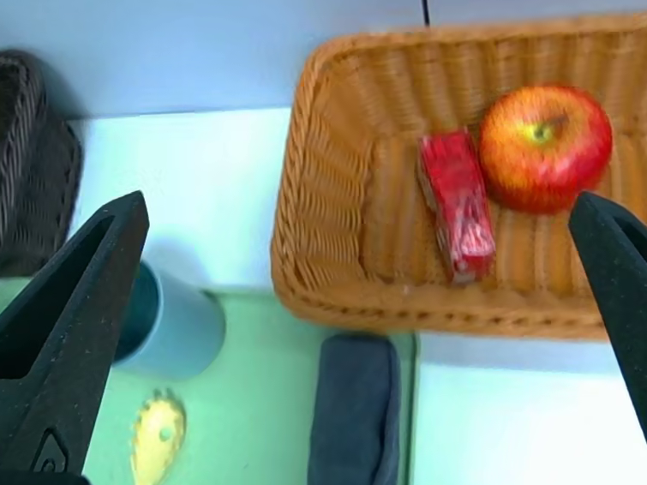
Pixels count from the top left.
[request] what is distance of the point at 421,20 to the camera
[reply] Around 36.4 centimeters.
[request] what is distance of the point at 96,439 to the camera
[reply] Around 41.6 centimeters.
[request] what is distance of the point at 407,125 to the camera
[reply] Around 42.6 centimeters.
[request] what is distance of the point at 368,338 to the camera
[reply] Around 35.0 centimeters.
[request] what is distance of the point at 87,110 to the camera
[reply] Around 52.2 centimeters.
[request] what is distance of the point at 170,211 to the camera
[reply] Around 47.7 centimeters.
